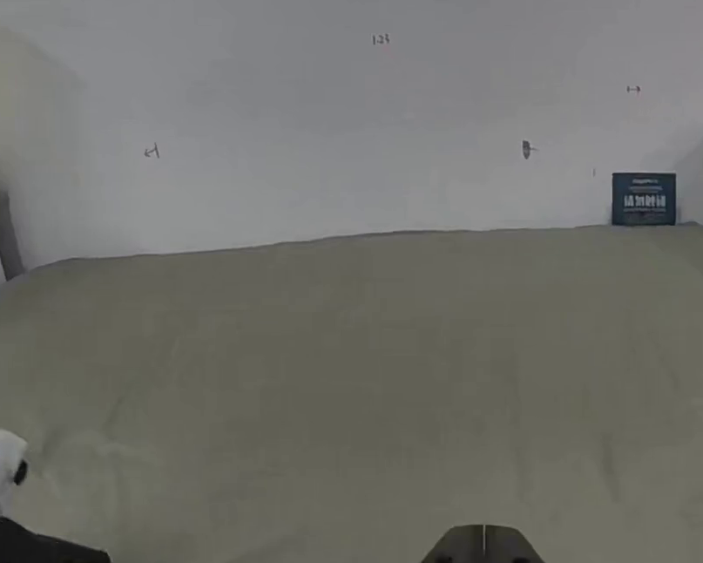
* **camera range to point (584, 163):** 109 cm
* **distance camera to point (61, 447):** 48 cm
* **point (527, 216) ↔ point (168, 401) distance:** 94 cm
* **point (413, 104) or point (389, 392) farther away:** point (413, 104)
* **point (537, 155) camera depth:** 111 cm
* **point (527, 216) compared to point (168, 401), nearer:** point (168, 401)
